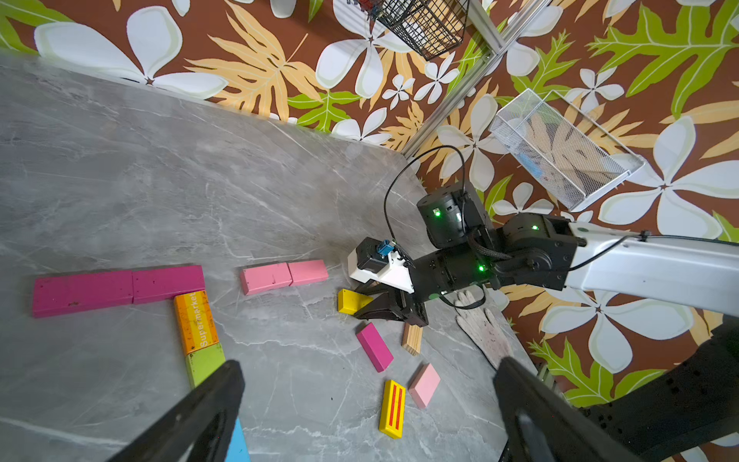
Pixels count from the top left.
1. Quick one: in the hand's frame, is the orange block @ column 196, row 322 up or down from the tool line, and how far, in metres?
Down by 0.113 metres
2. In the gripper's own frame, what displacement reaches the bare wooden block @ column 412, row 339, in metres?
Right by 0.076 metres, down by 0.268 metres, forward by 0.250 metres
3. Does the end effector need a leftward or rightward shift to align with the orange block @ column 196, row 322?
Left
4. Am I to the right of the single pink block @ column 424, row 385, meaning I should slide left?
No
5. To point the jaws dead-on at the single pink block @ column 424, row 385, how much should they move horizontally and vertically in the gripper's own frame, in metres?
Right by 0.088 metres, down by 0.297 metres
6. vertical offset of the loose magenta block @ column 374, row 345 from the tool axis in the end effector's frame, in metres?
Down by 0.231 metres
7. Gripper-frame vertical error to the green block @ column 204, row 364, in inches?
Down by 5.3 inches
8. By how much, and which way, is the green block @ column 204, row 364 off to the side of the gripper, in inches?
Left by 6.2 inches
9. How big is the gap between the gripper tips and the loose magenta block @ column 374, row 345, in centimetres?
30.9 centimetres
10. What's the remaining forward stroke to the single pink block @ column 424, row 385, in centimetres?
19.3 centimetres
